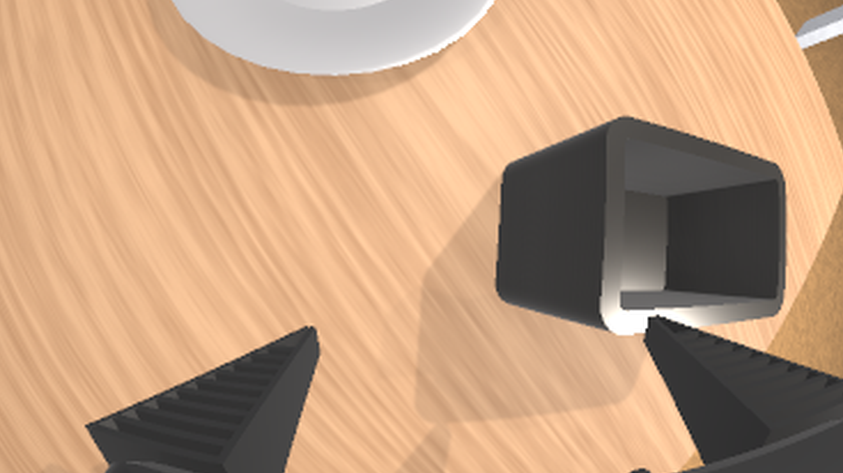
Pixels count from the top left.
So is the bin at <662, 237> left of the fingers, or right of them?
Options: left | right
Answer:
right
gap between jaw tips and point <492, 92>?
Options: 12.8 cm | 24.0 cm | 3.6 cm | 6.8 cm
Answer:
12.8 cm
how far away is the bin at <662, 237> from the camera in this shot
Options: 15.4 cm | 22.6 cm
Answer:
22.6 cm
